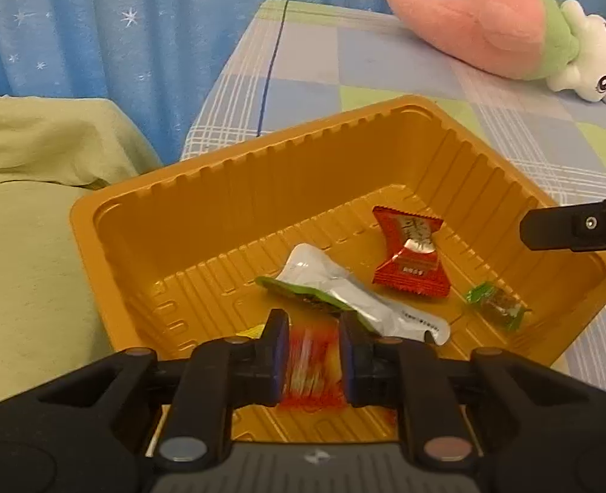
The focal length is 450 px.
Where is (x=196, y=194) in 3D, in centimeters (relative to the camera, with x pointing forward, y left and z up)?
(26.9, 6.5, 3.1)

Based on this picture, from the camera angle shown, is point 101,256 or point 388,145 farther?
point 388,145

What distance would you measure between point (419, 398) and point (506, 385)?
0.060 ft

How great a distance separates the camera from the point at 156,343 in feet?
0.72

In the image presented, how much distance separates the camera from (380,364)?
0.10m

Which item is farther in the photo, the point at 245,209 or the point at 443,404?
the point at 245,209

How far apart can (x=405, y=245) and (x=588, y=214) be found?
0.14 metres

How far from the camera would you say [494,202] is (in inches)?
11.81

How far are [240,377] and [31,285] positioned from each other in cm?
70.3

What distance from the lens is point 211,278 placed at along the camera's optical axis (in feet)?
0.95

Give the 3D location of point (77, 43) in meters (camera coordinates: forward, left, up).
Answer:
(0.769, 0.463, 0.400)

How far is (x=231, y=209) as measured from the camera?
288 millimetres

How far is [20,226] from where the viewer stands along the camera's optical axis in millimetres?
722

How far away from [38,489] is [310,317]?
0.754 ft

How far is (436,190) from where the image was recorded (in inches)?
13.31

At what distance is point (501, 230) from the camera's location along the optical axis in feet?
0.98

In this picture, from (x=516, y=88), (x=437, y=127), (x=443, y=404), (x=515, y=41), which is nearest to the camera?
(x=443, y=404)

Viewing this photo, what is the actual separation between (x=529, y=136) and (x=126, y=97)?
2.416ft

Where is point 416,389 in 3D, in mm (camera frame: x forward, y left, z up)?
(82, -21, -28)

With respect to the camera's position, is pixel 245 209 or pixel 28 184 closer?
pixel 245 209

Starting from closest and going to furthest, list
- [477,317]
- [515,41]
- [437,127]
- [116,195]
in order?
1. [116,195]
2. [477,317]
3. [437,127]
4. [515,41]

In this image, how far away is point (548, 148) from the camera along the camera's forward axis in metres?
0.42

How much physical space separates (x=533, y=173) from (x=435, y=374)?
1.220 ft
